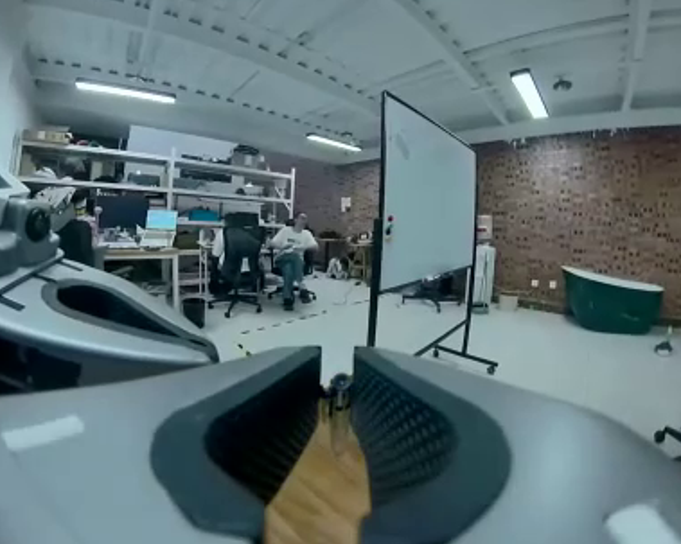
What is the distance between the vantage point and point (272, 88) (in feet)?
10.088

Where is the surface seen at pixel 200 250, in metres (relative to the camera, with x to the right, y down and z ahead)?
(-1.862, -0.235, 3.386)

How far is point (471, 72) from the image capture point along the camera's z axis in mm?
2224

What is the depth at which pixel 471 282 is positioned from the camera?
204.3 centimetres

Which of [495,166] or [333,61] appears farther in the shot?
[495,166]

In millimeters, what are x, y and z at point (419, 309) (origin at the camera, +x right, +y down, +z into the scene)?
(1050, 524, 3608)

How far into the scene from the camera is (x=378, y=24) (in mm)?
1757

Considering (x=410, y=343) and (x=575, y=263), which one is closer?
(x=410, y=343)

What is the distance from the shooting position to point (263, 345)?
2438mm

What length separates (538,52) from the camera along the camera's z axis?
5.915ft

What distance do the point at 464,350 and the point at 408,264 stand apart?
1285 mm

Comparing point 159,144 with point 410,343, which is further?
point 159,144

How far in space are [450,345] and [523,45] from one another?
2.990 metres

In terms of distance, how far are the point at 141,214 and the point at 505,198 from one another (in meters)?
4.879

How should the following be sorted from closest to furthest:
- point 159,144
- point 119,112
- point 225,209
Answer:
point 119,112, point 159,144, point 225,209

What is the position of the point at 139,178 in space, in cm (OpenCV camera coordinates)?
(-333.2, -139.0, 366.9)

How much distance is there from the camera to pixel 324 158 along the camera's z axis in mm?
5165

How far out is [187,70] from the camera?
8.235 ft

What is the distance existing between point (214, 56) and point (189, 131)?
1.689m

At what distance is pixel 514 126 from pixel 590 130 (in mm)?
1096

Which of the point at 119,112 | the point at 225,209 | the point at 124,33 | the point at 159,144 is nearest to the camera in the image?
the point at 124,33

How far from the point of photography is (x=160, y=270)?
3.238m

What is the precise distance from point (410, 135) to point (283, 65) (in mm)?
2193
